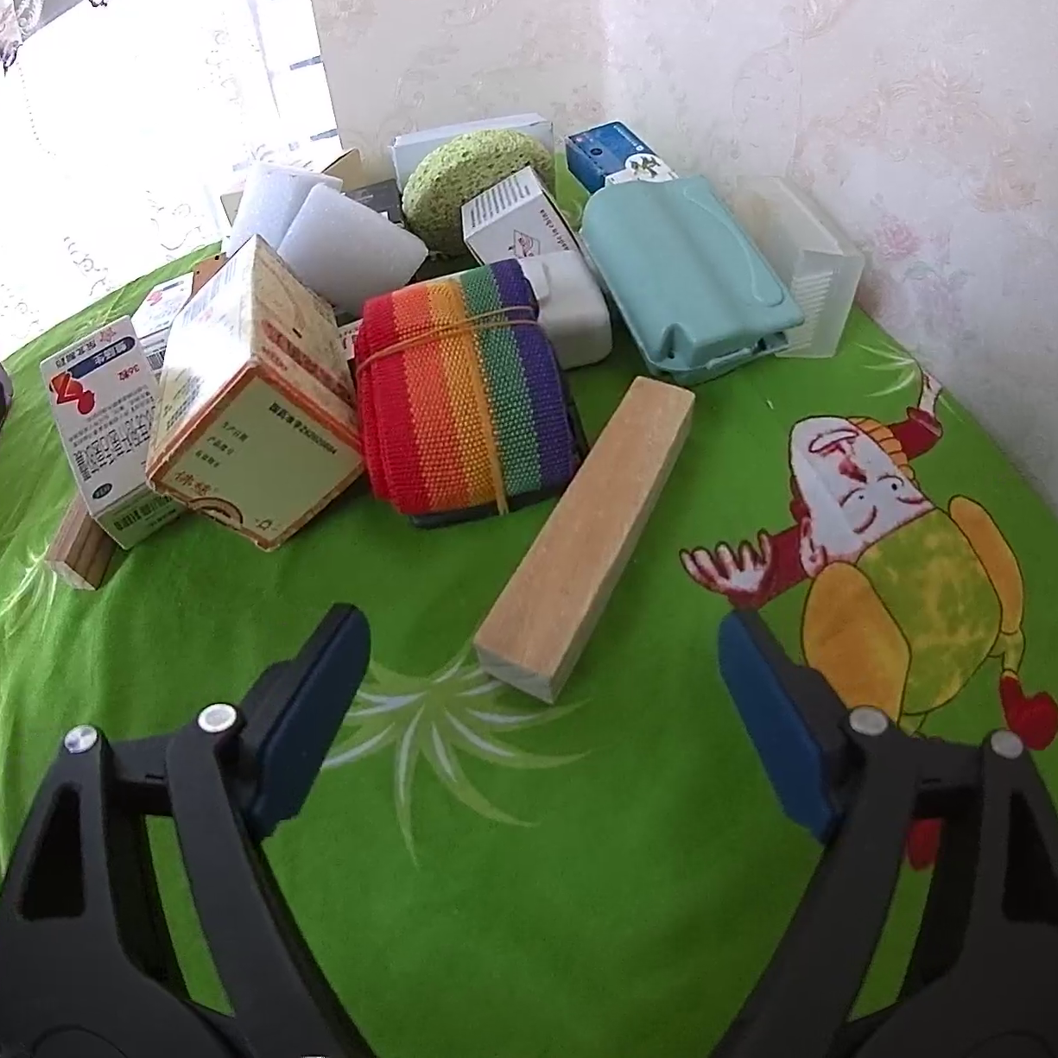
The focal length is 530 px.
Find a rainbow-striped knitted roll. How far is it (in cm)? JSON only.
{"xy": [464, 396], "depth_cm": 13.7}
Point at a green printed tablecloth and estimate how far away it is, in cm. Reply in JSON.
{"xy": [624, 843], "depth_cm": 9.5}
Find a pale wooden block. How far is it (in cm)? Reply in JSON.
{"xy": [593, 530], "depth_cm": 12.8}
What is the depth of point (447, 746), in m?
0.113
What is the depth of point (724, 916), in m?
0.080
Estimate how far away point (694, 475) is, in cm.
16.1
